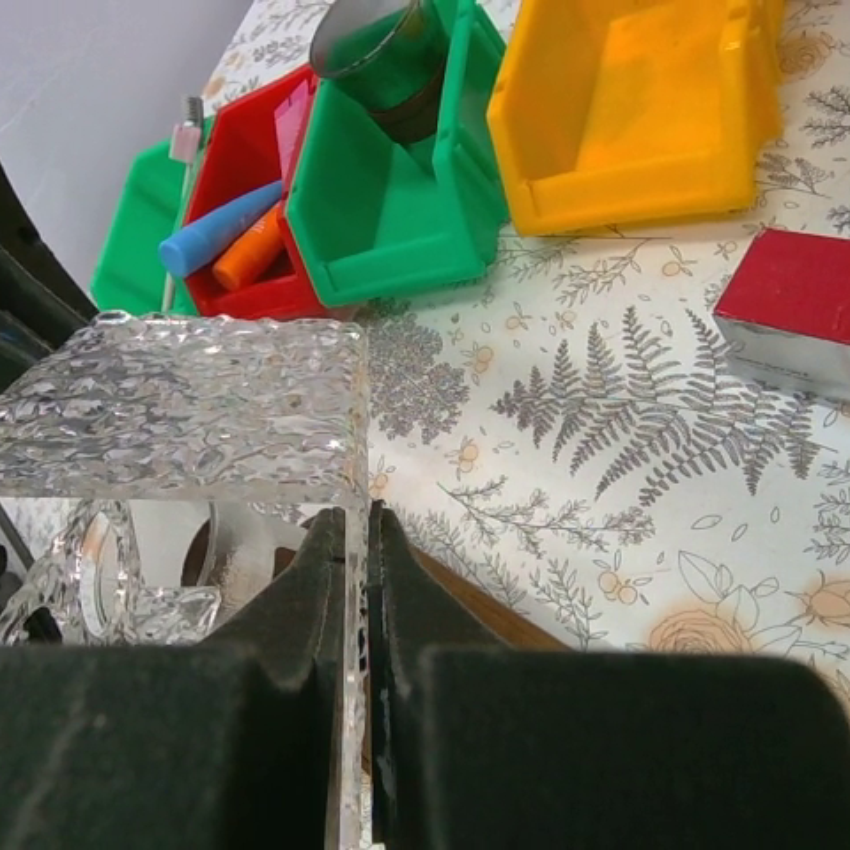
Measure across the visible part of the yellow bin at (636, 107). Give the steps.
Physical size: about 13.4 cm
Edges: (489, 117), (780, 117)
Apparent size = 780 - 489 = 291 px
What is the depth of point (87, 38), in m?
0.751
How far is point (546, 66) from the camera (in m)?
0.379
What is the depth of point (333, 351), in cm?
16.3
